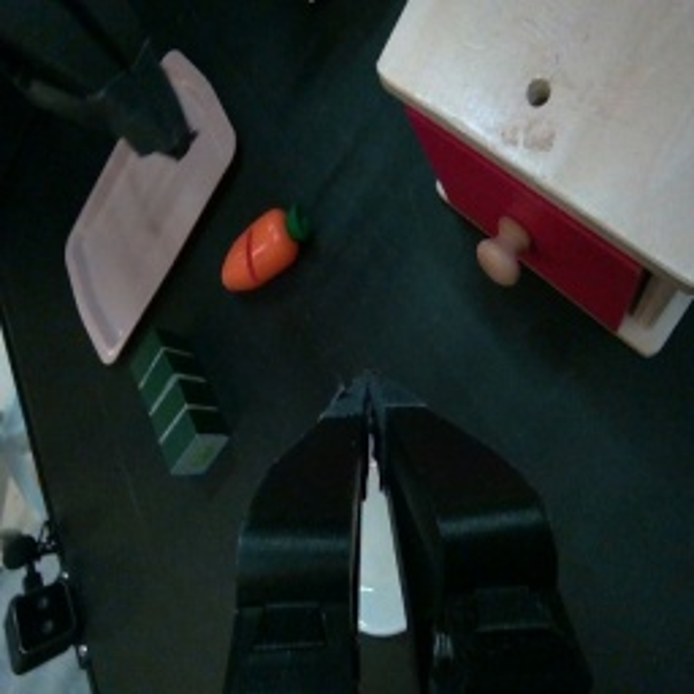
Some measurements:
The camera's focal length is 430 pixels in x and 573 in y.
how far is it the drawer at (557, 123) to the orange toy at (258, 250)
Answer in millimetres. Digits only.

230

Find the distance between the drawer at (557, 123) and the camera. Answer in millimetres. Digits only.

161

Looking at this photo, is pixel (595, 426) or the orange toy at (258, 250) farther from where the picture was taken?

orange toy at (258, 250)

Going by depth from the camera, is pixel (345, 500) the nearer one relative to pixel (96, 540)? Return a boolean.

true

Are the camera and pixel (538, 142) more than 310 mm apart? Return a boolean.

false

